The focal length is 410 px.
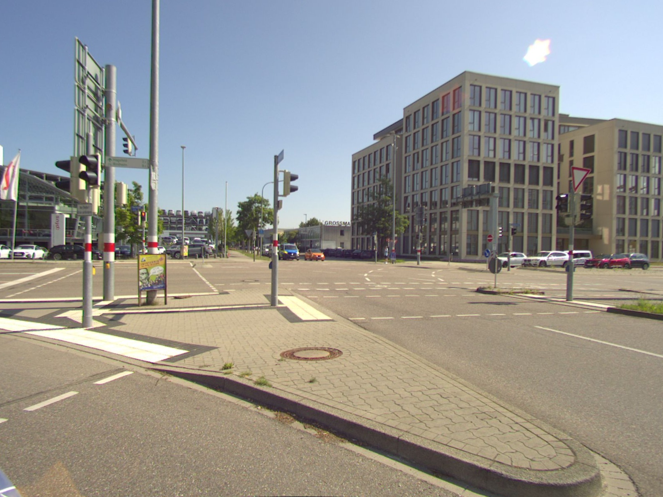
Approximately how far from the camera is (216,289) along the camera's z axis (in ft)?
46.7

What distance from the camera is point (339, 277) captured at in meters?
21.1

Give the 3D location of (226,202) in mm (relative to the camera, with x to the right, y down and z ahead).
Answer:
(-12362, -5249, 47779)

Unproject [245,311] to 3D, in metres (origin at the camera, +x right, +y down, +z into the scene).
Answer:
(-1.96, 1.38, 9.26)

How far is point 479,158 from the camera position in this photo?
202ft

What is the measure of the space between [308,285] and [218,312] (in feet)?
24.3

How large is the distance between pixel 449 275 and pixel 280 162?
19049 mm

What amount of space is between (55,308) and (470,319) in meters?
9.65

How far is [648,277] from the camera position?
30638 millimetres

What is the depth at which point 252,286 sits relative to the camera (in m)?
15.4

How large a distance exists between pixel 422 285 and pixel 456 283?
2.50 meters

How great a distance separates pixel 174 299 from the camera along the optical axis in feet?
37.5

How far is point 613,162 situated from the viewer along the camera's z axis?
70641 mm

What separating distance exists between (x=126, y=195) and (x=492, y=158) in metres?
60.3

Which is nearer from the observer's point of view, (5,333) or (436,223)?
(5,333)

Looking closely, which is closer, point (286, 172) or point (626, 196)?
point (286, 172)

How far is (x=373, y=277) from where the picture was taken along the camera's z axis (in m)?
21.4

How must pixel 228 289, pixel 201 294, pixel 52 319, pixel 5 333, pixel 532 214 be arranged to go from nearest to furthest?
pixel 5 333 → pixel 52 319 → pixel 201 294 → pixel 228 289 → pixel 532 214

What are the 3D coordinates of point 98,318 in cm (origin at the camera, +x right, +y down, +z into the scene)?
(-493, 144, 842)

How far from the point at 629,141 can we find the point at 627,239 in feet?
51.3

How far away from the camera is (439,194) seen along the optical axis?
65.7 m

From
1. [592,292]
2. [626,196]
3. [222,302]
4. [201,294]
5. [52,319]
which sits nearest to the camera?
[52,319]

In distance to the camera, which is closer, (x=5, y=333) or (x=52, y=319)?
(x=5, y=333)
